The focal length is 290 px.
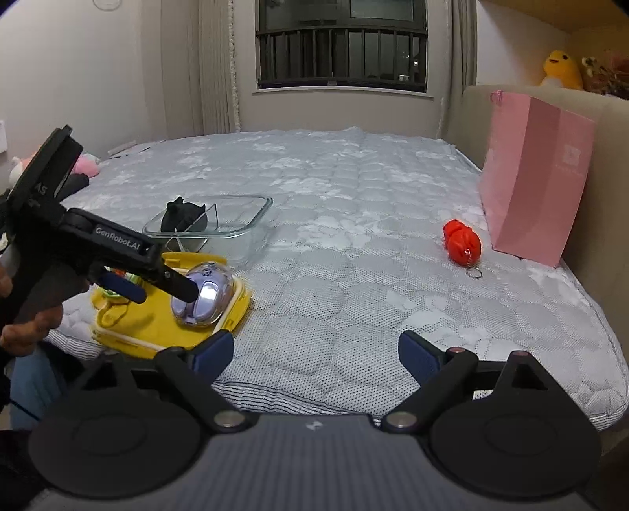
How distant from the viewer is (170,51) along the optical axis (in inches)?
62.04

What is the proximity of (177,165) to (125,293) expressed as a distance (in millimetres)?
828

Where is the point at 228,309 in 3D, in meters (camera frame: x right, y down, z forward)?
(-0.092, 0.047, 0.301)

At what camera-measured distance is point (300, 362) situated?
262mm

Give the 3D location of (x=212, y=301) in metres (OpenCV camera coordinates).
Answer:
(-0.107, 0.037, 0.292)

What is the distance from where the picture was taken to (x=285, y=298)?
33.7 cm

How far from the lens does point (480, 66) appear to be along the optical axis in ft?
3.43

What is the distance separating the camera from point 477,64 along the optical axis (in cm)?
105.0

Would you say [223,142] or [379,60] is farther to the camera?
[379,60]

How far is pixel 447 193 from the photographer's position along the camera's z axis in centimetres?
62.6

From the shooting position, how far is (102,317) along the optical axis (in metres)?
0.30

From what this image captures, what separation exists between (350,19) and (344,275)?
2.36 meters

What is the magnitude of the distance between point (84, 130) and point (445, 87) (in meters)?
2.37

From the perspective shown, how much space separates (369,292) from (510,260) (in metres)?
0.26

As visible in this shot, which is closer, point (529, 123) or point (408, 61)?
point (529, 123)

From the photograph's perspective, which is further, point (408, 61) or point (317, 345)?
point (408, 61)

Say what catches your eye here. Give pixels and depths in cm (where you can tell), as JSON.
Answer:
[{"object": "pink paper bag", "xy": [534, 177], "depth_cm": 32.9}, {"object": "red toy", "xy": [462, 240], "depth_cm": 37.4}, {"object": "quilted mattress", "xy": [334, 275], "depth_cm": 37.4}, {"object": "beige headboard", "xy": [605, 220]}]

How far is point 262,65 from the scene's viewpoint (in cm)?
201.9
